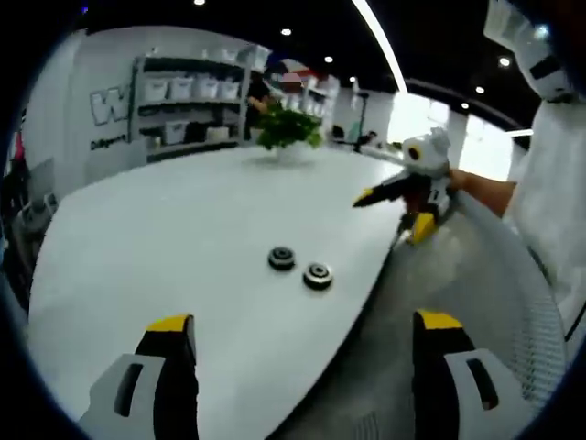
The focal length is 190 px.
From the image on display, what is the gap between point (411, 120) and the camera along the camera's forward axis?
12.575 ft

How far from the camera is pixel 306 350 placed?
189 millimetres

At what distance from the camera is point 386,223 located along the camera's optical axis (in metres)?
0.562

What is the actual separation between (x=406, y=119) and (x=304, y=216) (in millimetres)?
5104

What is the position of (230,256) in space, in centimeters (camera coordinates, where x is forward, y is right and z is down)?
(31.8, -11.9, 5.3)

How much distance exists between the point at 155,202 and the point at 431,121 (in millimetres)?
5453

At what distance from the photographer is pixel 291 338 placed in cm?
20.2

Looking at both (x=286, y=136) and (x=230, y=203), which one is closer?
(x=230, y=203)

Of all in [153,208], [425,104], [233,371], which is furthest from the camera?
[425,104]

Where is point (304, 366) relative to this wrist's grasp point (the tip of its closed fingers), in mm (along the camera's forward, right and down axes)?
(55, 2, 93)

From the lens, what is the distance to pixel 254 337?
194mm

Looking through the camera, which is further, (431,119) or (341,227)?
(431,119)

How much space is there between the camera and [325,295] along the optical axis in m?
0.274

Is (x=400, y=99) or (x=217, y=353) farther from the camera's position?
(x=400, y=99)

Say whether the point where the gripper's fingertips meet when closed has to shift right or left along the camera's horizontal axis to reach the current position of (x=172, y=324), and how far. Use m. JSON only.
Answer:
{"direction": "left", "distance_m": 0.067}

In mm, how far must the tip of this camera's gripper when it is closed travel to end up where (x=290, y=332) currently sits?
118

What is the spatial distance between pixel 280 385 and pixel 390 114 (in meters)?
5.551

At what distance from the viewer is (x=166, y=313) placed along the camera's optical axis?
0.186 metres

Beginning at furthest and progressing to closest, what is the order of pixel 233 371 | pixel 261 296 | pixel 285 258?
pixel 285 258 → pixel 261 296 → pixel 233 371

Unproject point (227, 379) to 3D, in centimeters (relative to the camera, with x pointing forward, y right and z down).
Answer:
(13.9, -7.2, 15.4)

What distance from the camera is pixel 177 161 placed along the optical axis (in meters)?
0.931

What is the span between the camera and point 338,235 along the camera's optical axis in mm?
448

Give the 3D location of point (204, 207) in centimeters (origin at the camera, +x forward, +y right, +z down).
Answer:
(46.5, -24.7, -4.7)

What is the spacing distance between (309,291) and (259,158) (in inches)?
44.47

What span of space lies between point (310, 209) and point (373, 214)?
0.717 ft

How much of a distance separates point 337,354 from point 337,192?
65.8 centimetres

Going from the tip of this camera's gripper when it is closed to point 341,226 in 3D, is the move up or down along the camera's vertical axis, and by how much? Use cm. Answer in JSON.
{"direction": "up", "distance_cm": 5.5}
